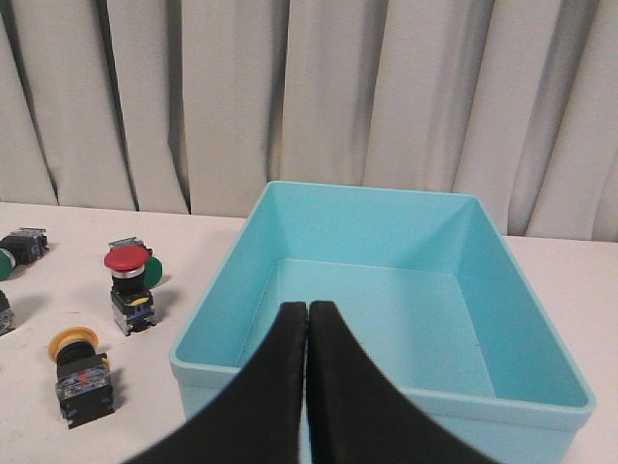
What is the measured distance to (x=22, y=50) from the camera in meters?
0.614

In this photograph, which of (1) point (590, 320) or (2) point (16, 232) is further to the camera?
(2) point (16, 232)

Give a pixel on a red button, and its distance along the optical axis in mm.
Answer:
(127, 259), 433 mm

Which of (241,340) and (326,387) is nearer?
(326,387)

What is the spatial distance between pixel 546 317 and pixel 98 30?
57.5 cm

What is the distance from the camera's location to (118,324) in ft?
1.530

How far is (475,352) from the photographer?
17.37 inches

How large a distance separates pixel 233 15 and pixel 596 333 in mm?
520

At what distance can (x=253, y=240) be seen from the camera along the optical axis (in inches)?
18.35

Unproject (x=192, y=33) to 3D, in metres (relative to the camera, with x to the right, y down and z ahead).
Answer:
(-0.133, -0.221, 0.564)

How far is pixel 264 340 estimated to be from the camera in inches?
3.61

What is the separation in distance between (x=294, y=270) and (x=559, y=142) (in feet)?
1.216

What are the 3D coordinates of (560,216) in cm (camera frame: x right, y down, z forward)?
(34.6, -0.6, 65.1)

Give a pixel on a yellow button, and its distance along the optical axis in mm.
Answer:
(73, 336), 396 mm

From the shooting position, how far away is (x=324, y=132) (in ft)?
2.036

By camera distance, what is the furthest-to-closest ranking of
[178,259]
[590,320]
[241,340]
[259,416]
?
[178,259] → [590,320] → [241,340] → [259,416]

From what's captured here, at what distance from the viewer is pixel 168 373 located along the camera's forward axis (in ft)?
1.345

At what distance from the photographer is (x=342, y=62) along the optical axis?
1.906 ft

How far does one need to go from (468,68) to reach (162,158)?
0.414 m
